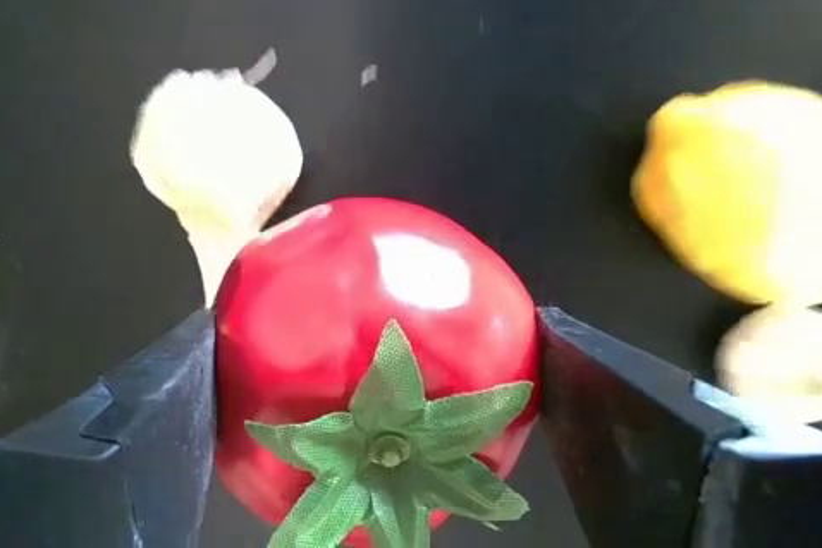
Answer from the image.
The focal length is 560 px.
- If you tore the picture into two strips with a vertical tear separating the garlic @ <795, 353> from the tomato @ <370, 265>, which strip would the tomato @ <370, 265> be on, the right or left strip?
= left
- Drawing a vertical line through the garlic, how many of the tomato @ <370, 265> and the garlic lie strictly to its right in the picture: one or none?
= none
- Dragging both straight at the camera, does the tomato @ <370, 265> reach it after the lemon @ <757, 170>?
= no
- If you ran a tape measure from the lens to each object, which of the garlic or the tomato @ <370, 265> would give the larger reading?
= the garlic
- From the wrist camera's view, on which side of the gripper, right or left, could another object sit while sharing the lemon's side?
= right
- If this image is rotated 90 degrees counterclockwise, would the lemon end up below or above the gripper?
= above
